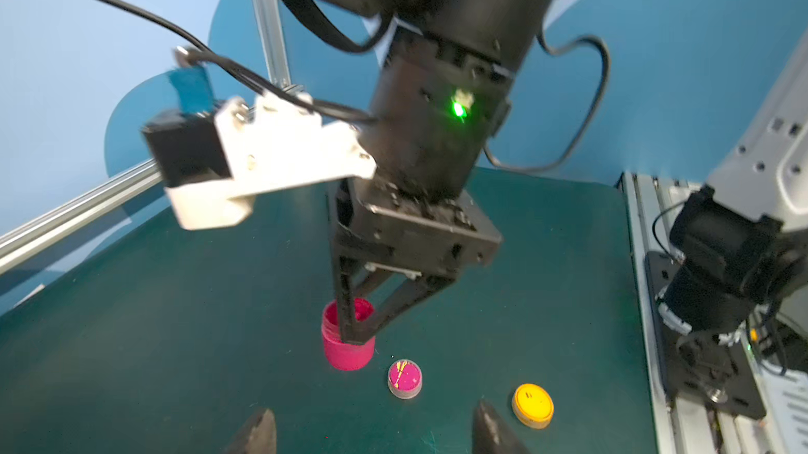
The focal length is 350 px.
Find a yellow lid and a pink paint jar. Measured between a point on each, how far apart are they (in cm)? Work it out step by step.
Yellow lid: at (530, 401), depth ≈ 31.1 cm
Pink paint jar: at (344, 356), depth ≈ 19.5 cm
Gap across the image ≈ 17.7 cm
Depth gap = 31.1 − 19.5 = 11.6 cm
Distance = √(gap across the image² + depth gap²) = √(17.7² + 11.6²) = 21.2 cm
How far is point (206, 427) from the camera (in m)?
0.311
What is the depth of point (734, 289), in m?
0.303
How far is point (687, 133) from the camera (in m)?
0.533
